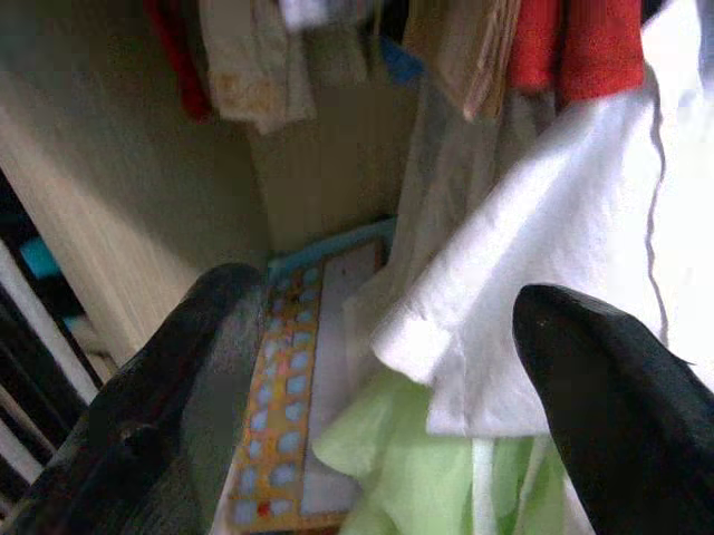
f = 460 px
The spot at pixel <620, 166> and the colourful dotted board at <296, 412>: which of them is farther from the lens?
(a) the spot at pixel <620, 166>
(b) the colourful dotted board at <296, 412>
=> b
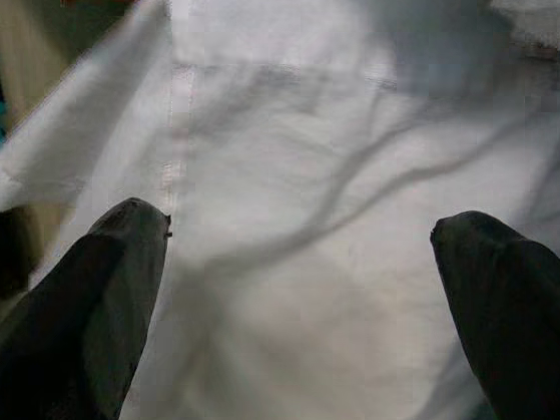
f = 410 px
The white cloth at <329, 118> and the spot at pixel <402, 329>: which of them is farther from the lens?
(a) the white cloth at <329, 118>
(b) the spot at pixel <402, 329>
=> b
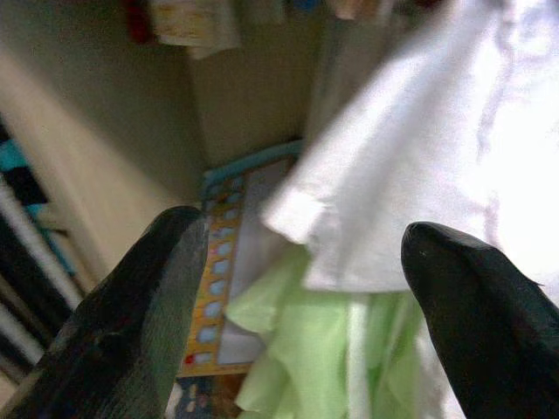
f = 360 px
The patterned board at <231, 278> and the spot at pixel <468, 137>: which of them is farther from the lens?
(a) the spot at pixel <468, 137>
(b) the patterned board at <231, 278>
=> b
